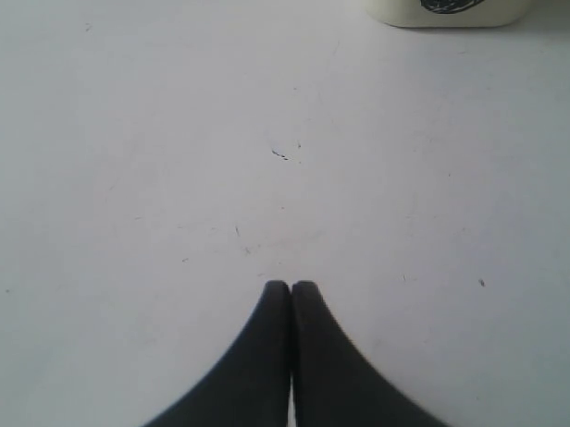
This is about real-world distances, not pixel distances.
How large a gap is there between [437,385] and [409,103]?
0.234m

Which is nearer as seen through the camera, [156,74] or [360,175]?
[360,175]

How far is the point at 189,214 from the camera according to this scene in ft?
0.989

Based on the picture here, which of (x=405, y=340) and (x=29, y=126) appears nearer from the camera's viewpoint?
(x=405, y=340)

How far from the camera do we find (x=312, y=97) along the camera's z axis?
386mm

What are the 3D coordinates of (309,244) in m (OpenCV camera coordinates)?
(0.015, 0.019, 0.283)

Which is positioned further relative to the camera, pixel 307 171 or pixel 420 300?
pixel 307 171

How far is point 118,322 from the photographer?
24.7 cm

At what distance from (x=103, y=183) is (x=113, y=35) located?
20.6 cm

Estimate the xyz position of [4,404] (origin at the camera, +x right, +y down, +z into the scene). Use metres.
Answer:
(-0.137, 0.093, 0.228)

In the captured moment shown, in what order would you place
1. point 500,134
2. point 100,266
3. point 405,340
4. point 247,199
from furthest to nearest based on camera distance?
1. point 500,134
2. point 247,199
3. point 100,266
4. point 405,340

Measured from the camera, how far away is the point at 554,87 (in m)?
0.388

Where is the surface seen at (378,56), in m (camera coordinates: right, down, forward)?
(0.088, -0.147, 0.422)

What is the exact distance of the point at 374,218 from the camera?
0.976ft

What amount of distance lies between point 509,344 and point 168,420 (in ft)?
0.732

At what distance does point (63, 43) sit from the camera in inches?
17.37

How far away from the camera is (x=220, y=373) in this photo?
7.6 centimetres

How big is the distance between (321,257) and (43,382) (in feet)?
0.523

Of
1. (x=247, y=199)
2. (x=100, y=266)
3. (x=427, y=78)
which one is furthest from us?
(x=427, y=78)

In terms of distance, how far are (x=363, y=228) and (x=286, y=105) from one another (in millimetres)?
142

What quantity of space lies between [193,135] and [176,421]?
31.2 cm

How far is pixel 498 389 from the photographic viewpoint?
22.8cm

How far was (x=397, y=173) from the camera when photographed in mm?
326
